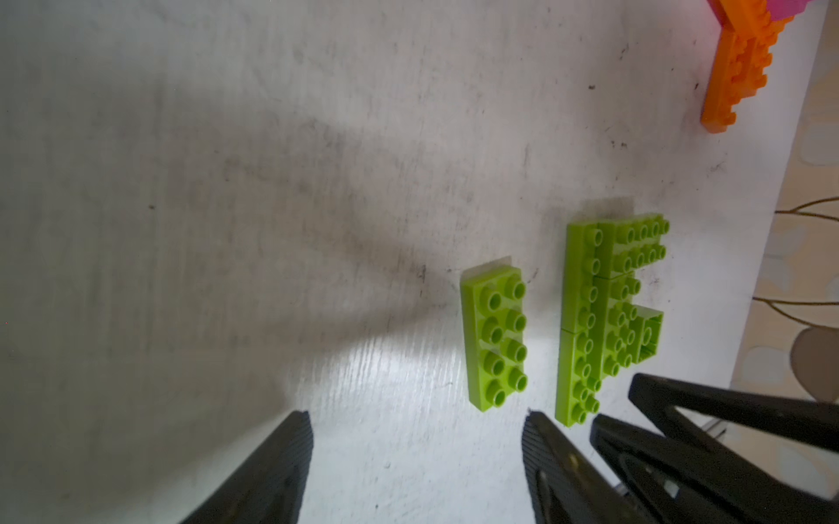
> Work out how long the lime green plastic brick at (494, 291) is.
6.3 cm
> Give me the depth of the lime green plastic brick at (494, 291).
12.9 cm
